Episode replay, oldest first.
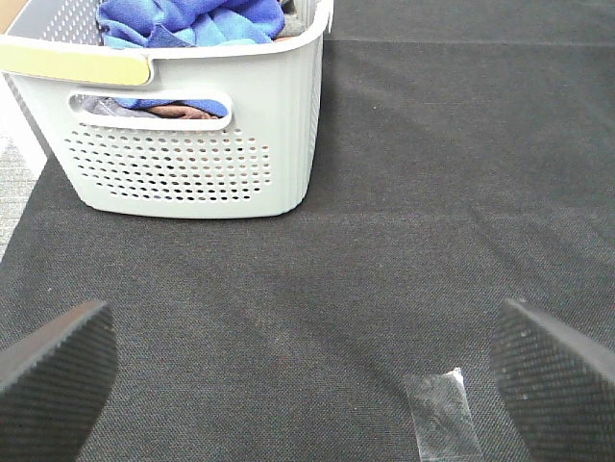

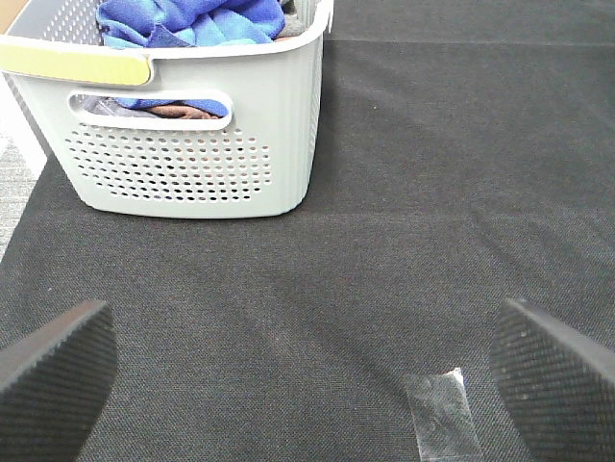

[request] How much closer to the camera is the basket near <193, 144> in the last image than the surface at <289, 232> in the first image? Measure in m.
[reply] 0.071 m
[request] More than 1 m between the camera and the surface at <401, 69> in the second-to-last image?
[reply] no
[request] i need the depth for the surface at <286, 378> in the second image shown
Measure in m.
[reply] ~0.362 m
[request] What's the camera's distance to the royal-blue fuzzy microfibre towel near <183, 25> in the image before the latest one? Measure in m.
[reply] ~0.554 m
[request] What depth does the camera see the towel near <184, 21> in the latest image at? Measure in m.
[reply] ~0.551 m
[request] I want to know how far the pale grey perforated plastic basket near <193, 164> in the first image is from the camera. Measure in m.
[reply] ~0.401 m
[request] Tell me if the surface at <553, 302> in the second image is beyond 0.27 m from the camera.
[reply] yes
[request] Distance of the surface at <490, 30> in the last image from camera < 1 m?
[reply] yes
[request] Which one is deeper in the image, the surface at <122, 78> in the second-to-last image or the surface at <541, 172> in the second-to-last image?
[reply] the surface at <541, 172> in the second-to-last image
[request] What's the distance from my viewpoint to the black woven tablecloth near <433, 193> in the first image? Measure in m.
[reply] ~0.489 m
